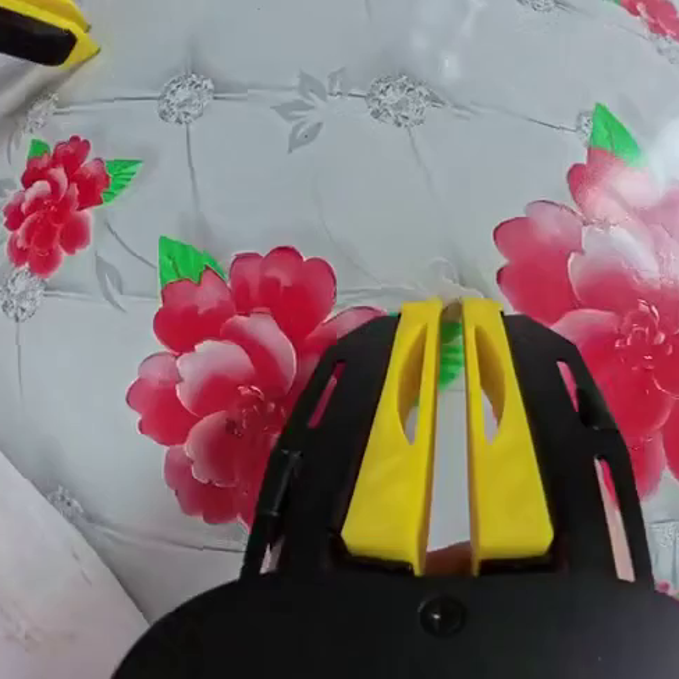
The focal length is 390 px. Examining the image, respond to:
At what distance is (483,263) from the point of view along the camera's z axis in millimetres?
170

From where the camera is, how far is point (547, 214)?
16.9 cm

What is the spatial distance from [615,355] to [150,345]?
0.226m

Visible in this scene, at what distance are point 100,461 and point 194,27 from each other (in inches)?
9.63

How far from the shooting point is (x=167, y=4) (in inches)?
7.44

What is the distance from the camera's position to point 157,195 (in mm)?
180

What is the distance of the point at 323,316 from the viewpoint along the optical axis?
0.565 ft

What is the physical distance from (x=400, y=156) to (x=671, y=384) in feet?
0.624

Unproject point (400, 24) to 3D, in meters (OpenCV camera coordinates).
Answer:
(0.026, -0.180, 0.178)

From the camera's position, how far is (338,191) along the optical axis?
17.5 centimetres

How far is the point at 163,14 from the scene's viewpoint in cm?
18.9

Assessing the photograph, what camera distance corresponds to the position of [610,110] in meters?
0.169

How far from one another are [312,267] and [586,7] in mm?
267

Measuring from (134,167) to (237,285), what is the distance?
9.0cm

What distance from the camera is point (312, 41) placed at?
181mm

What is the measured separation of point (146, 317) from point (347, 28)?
0.187m

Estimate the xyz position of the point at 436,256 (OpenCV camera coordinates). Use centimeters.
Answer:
(4.3, -3.8, 17.1)

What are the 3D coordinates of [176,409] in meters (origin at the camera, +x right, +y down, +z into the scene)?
(-0.076, 0.032, 0.174)
